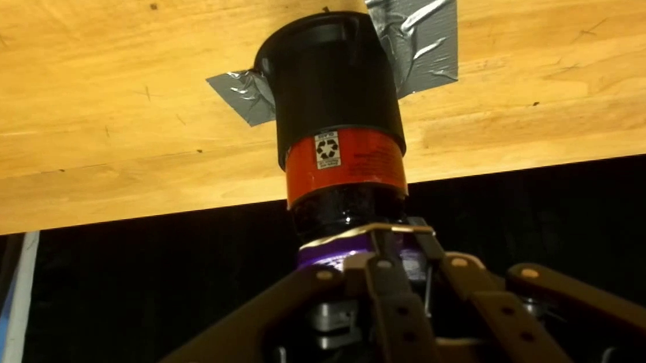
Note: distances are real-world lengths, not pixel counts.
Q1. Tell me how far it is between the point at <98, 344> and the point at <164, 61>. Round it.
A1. 0.70 m

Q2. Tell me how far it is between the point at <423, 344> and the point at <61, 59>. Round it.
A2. 0.27 m

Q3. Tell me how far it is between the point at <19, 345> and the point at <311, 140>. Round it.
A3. 0.84 m

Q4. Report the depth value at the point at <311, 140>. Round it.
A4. 0.24 m

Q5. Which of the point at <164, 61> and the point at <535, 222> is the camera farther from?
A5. the point at <535, 222>

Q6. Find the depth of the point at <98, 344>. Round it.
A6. 0.77 m

